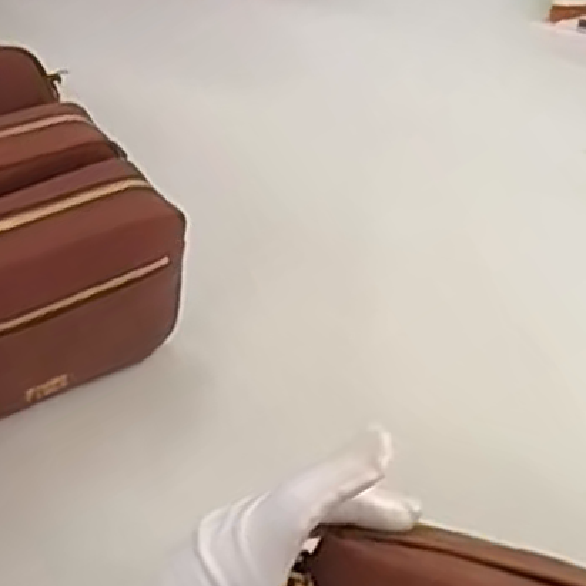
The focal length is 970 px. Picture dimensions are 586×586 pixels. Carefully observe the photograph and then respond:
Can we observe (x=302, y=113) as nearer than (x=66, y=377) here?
No

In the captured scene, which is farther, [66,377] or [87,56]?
[87,56]

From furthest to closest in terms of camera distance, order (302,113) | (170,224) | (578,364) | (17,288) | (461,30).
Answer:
(461,30), (302,113), (578,364), (170,224), (17,288)

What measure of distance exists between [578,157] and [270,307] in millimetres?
319

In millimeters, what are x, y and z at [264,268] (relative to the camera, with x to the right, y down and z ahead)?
(-20, -18, 687)

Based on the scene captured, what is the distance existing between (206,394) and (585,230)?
34.2 centimetres

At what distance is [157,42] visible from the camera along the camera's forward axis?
0.851 metres

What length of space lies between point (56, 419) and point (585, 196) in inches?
18.01

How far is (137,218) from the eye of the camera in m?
0.518

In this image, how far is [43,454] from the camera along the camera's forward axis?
0.554 m

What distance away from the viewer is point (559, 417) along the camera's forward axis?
2.309 ft

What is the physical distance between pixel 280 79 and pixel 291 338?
0.281 m

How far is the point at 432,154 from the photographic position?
2.643 feet

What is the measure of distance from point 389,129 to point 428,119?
3.9 cm

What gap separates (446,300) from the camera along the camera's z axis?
72.6 centimetres

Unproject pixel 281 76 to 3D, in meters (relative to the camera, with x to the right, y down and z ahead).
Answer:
(-0.009, -0.190, 0.838)

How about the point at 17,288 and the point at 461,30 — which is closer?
the point at 17,288

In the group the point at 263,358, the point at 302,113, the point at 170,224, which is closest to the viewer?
the point at 170,224

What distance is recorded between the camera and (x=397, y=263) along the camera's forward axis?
731 millimetres

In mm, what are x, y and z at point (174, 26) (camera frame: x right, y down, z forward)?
(-110, -249, 880)

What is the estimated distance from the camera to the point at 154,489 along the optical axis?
56.4cm

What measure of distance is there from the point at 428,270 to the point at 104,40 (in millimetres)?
357

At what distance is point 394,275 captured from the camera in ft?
2.376
